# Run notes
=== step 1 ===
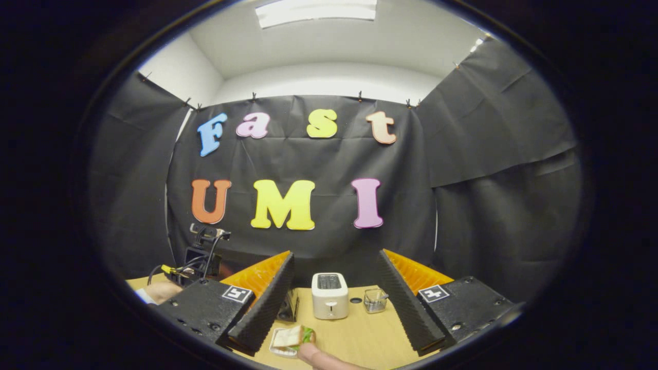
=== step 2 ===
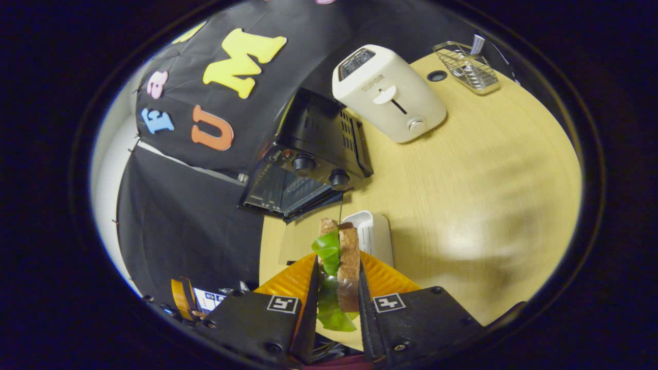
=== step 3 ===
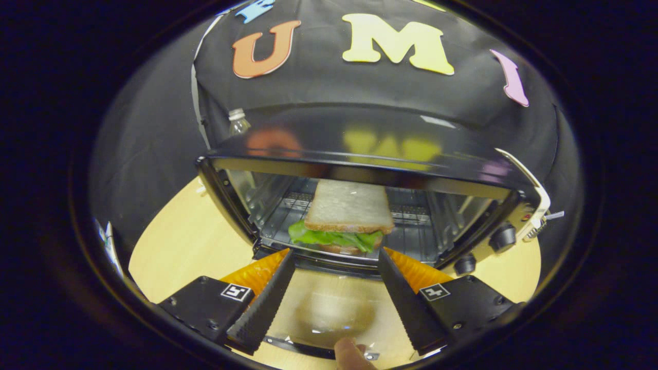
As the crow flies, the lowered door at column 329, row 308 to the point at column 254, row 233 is 0.158 m.
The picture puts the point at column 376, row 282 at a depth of 0.197 m.
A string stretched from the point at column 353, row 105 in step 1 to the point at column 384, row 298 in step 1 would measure 1.288 m.
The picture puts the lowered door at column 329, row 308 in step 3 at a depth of 0.169 m.
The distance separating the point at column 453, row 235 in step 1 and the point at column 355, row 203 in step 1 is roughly 0.610 m.
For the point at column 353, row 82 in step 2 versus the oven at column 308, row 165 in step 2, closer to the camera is the point at column 353, row 82 in step 2.
